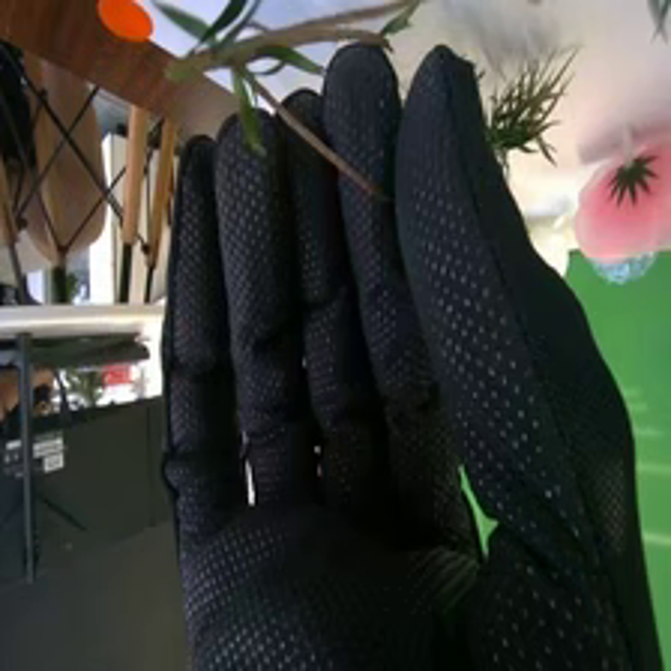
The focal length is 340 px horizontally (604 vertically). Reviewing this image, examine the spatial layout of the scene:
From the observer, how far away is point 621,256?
165mm

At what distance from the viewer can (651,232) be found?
0.157 meters

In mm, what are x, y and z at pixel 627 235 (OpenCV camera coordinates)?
(139, -27, 162)

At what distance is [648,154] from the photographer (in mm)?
160

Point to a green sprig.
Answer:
(250,118)

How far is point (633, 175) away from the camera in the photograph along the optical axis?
16.0 centimetres

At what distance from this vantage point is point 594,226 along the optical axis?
173 millimetres

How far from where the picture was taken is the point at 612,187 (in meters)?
0.167

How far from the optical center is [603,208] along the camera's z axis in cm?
16.9

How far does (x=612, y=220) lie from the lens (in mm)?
166
